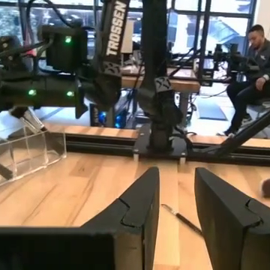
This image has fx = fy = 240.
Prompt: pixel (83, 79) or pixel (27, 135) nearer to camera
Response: pixel (83, 79)

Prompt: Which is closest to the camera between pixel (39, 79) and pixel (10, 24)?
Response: pixel (39, 79)

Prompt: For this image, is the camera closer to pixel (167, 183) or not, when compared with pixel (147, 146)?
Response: yes

